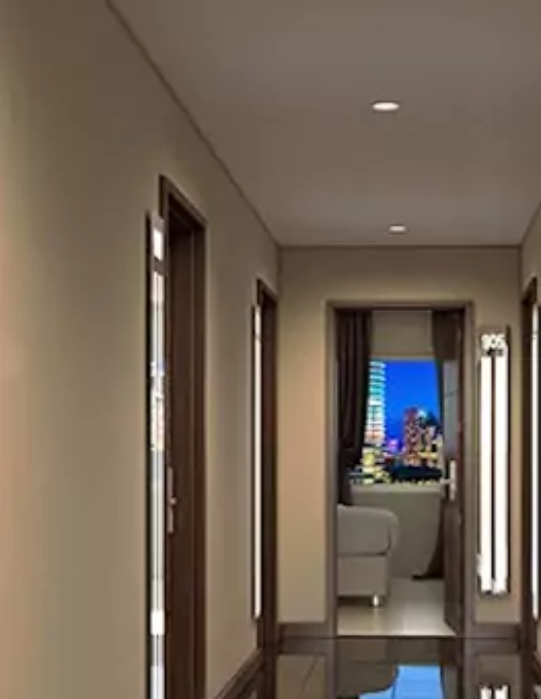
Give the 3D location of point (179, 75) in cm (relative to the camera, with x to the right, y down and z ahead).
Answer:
(-33, -99, 670)

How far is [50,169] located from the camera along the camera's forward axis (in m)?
4.72

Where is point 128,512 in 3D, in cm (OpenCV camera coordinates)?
(-46, 53, 593)

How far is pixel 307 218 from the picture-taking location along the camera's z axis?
10.8m

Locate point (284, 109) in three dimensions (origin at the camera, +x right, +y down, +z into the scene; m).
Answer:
(0.05, -0.95, 7.39)

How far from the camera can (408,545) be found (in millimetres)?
17790

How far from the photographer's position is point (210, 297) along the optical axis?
27.3 feet

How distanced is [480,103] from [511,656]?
15.9ft

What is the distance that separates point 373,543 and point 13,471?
429 inches

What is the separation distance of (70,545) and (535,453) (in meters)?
6.13

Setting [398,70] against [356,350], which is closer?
[398,70]

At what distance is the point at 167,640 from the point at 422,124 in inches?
94.7

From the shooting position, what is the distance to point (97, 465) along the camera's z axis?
540 cm

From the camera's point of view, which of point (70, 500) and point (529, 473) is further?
point (529, 473)

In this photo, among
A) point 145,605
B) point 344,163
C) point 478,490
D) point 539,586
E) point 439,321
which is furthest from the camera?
point 439,321

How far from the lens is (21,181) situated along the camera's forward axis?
4375 mm

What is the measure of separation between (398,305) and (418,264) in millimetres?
305

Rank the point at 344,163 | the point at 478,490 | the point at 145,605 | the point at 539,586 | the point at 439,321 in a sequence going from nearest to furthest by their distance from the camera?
the point at 145,605
the point at 344,163
the point at 539,586
the point at 478,490
the point at 439,321

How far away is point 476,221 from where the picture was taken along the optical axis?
10912 mm

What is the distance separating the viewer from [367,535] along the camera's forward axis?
1499 centimetres

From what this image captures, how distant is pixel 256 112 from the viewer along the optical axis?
740cm

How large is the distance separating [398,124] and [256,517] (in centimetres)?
365

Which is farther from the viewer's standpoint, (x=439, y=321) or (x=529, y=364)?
(x=439, y=321)
